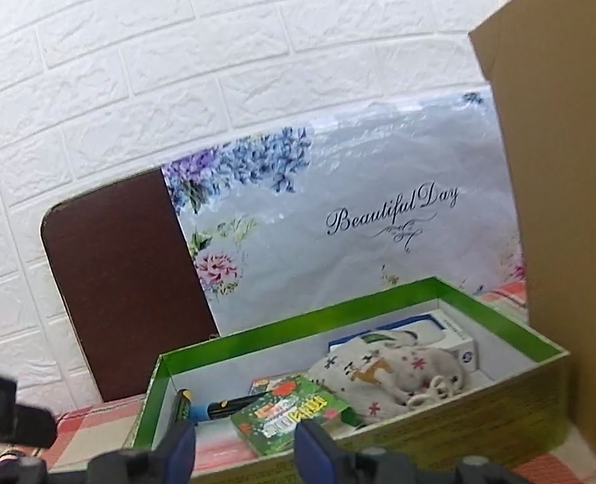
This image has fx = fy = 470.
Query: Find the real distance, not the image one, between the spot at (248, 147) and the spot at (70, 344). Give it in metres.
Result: 0.320
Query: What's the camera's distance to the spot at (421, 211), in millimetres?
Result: 532
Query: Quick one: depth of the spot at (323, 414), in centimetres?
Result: 26.1
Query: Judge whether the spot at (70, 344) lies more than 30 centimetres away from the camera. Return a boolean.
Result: True
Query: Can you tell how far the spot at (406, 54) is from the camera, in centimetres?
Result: 53.9
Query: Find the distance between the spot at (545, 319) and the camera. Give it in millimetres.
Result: 300
